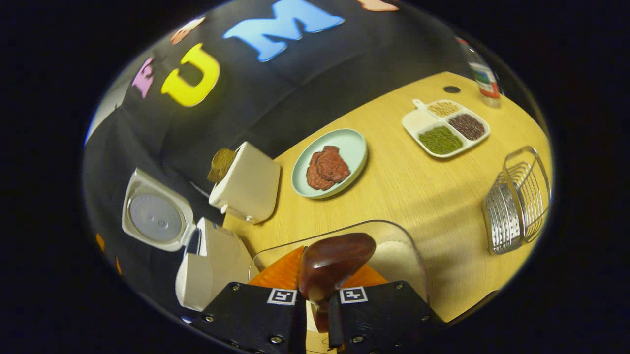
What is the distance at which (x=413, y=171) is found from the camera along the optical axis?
23.3cm

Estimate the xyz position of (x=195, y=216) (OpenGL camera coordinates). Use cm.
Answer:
(-70.0, -23.8, -69.6)

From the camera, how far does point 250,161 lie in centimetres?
41.4

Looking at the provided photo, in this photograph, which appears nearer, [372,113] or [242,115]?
[372,113]

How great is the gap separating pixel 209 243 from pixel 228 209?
12.0 centimetres

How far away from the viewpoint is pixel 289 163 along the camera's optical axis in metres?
0.535

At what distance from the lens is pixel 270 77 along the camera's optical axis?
16.19 inches

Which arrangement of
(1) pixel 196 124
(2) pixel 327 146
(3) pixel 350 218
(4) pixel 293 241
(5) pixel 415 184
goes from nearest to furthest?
(5) pixel 415 184, (3) pixel 350 218, (4) pixel 293 241, (2) pixel 327 146, (1) pixel 196 124

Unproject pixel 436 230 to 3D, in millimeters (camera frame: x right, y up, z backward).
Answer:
(164, -78, -159)

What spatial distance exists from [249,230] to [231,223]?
0.188 m

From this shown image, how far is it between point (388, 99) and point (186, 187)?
0.973m

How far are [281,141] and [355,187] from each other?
426 mm

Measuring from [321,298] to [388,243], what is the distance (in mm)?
172

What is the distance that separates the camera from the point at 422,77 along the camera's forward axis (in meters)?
0.337

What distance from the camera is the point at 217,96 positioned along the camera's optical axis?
43.4cm

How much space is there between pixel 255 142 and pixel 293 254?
595mm

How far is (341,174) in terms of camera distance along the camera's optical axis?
0.315 m

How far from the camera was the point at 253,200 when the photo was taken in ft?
1.195

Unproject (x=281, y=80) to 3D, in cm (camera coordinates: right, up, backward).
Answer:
(-11.5, 37.4, -42.2)

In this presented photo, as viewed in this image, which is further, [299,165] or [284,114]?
[284,114]

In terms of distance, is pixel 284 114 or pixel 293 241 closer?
pixel 293 241

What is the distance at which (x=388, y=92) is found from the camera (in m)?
0.421

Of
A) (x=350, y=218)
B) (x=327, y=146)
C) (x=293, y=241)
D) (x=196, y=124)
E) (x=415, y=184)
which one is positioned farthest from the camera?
(x=196, y=124)
